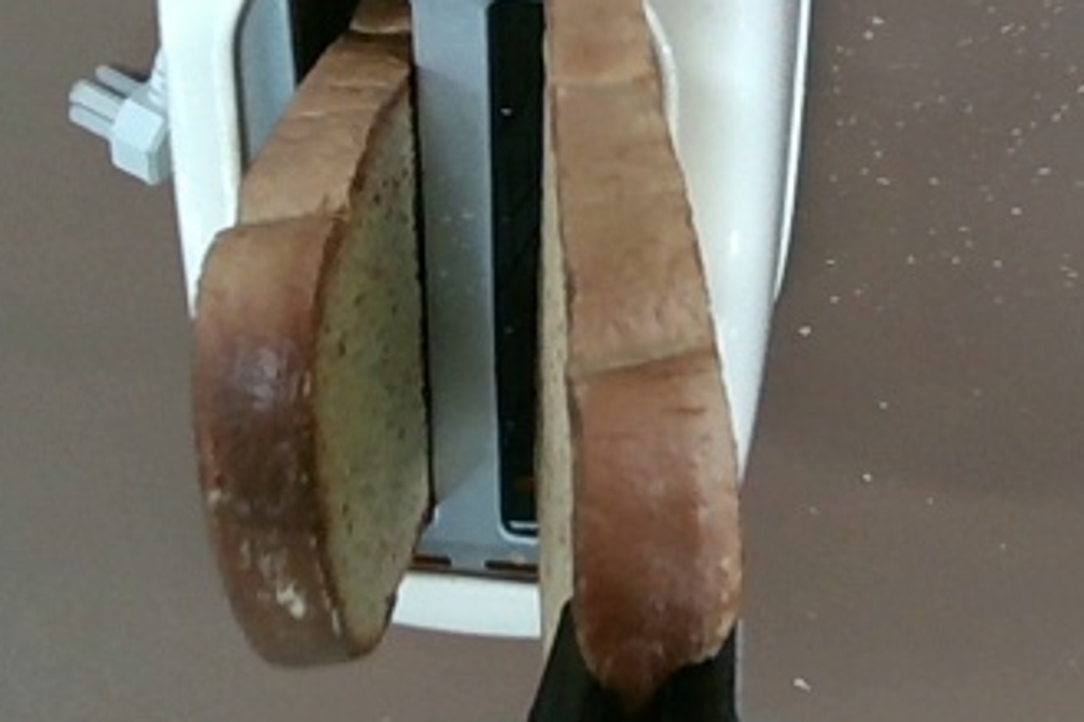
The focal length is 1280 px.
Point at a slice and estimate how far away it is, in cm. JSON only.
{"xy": [308, 291], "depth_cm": 20.9}
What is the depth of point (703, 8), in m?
0.25
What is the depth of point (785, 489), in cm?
47.6
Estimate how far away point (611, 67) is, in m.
0.19
